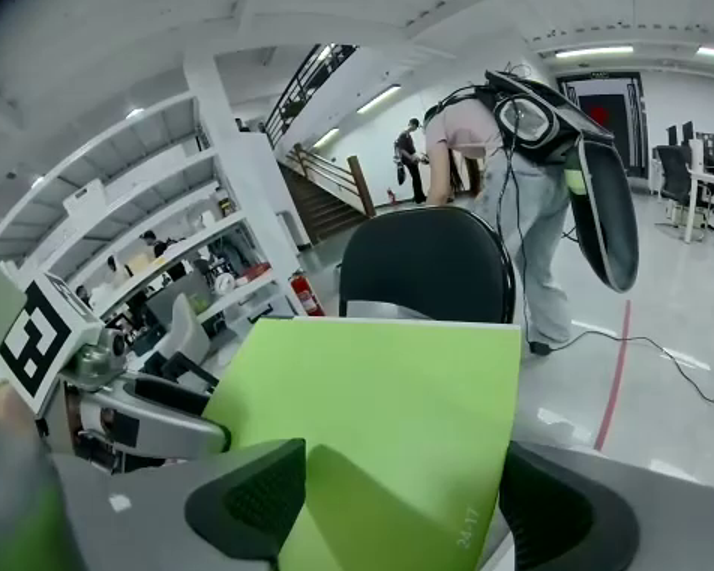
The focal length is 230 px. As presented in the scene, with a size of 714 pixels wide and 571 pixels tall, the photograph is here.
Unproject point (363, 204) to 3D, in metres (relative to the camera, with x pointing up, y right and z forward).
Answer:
(1.584, 0.104, 4.454)

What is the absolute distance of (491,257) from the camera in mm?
259

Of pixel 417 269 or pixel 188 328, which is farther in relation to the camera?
pixel 188 328

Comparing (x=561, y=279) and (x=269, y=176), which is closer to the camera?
(x=561, y=279)

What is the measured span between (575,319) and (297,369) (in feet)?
4.644

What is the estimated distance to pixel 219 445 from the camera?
0.121 metres

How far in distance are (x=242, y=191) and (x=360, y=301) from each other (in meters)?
1.470

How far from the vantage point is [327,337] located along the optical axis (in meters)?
0.130

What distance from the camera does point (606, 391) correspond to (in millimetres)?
490

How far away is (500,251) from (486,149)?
598 millimetres

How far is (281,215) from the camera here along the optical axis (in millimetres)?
3632

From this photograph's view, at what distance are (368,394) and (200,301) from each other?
1.520 meters

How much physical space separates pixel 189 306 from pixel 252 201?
0.929 metres

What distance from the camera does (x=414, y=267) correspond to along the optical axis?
1.267 feet

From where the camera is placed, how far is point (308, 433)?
0.320 ft

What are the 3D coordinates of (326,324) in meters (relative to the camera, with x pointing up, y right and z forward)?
(-0.023, -0.019, 0.138)

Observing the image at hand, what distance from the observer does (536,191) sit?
55.5cm

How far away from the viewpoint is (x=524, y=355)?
0.842m

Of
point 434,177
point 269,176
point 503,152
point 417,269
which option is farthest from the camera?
point 269,176

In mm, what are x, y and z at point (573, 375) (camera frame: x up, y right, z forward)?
(-343, 901, 632)

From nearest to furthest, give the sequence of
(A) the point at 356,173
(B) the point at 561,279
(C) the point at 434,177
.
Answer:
(C) the point at 434,177 < (B) the point at 561,279 < (A) the point at 356,173

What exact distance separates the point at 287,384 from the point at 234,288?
151.5cm

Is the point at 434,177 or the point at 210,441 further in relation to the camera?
the point at 434,177
